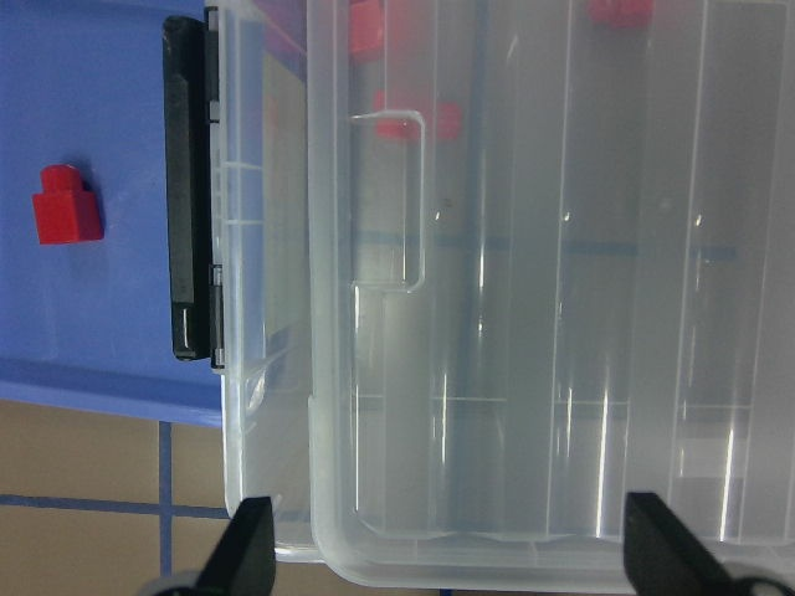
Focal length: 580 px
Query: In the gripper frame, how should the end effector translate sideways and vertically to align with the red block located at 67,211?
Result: Move the gripper 10.1 inches left and 3.6 inches up.
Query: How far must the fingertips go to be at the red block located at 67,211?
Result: I estimate 15.0 inches.
